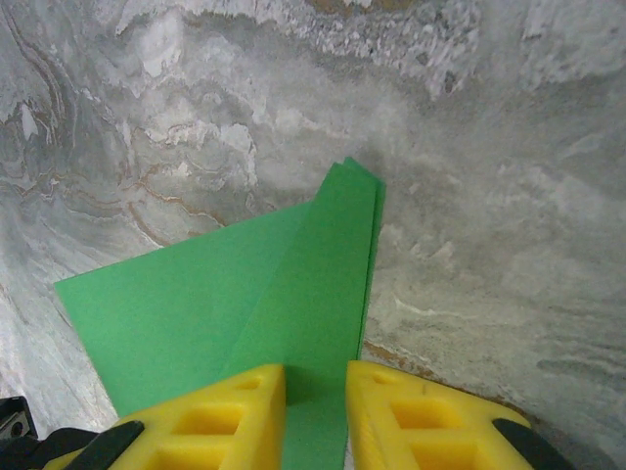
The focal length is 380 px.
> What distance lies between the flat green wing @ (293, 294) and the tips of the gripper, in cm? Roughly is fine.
Close to 2 centimeters.
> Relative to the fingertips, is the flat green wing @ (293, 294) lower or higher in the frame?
The flat green wing @ (293, 294) is higher in the frame.
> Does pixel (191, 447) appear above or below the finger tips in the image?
Pixel (191, 447) appears below the finger tips in the image.
